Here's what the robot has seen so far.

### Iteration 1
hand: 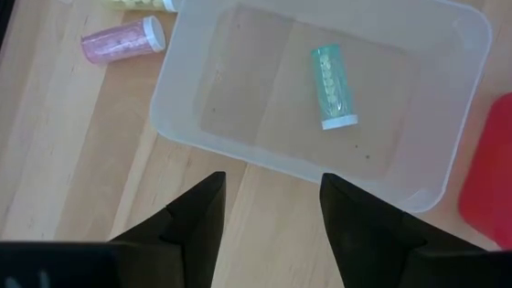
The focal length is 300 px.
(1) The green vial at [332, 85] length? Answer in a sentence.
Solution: Taking its longest dimension, the green vial at [332, 85] measures about 6.4 centimeters.
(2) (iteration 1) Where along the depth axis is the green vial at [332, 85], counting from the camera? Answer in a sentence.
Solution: Looking through the camera, the green vial at [332, 85] is about 22.3 centimeters away.

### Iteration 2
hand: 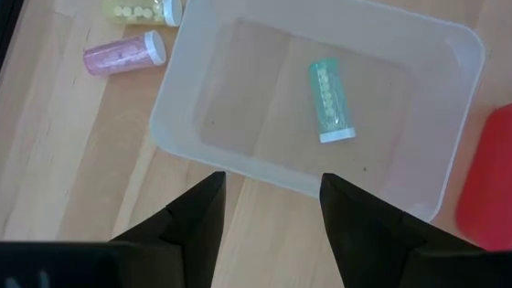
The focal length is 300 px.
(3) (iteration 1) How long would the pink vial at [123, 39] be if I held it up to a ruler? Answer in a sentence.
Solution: Physically, the pink vial at [123, 39] is about 6.7 centimeters in length.
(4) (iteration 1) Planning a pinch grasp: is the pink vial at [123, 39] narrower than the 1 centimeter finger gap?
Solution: no
